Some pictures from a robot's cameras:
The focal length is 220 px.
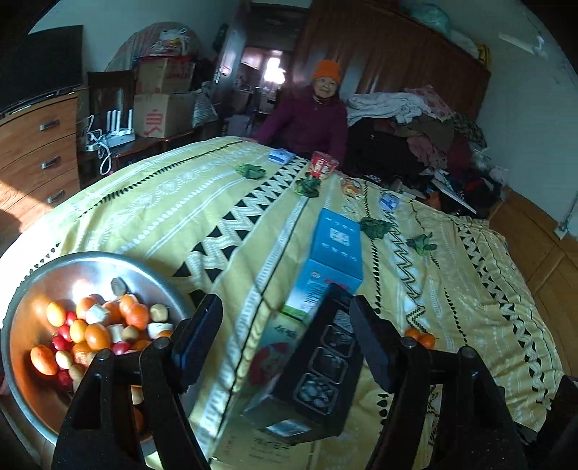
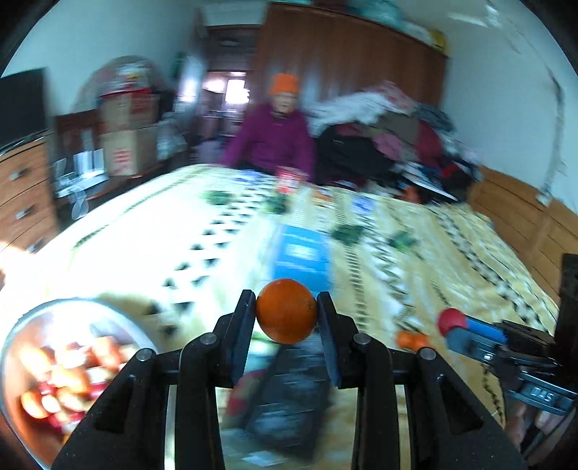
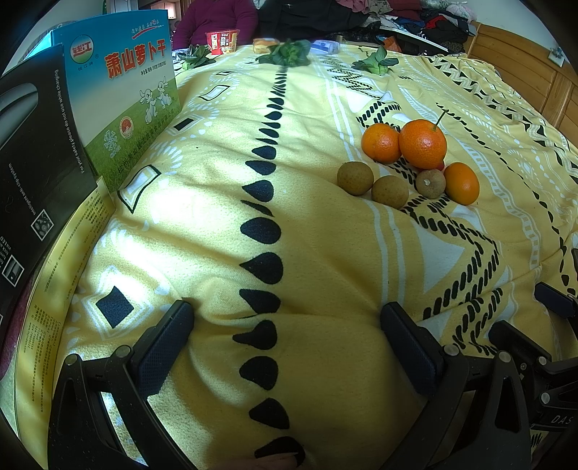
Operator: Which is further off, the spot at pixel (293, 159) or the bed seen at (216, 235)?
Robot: spot at pixel (293, 159)
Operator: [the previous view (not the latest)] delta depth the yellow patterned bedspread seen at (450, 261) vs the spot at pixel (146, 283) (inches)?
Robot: 15.7
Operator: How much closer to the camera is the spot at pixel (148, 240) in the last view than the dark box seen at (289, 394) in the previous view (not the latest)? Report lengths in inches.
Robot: 2.3
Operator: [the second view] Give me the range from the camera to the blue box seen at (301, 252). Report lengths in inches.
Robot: 13.6
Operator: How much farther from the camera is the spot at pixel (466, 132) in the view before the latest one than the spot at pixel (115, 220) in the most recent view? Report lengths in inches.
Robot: 45.2
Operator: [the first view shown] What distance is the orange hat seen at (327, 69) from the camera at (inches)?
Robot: 41.7
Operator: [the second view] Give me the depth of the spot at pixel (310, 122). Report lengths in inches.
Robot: 57.3
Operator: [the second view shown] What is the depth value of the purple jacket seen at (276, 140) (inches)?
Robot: 53.0
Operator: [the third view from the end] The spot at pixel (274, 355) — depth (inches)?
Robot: 10.8
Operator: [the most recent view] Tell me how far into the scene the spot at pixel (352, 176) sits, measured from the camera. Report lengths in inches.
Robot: 5.3
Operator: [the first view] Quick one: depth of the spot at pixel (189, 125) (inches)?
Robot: 60.8
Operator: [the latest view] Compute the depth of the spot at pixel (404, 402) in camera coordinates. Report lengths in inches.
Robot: 2.5
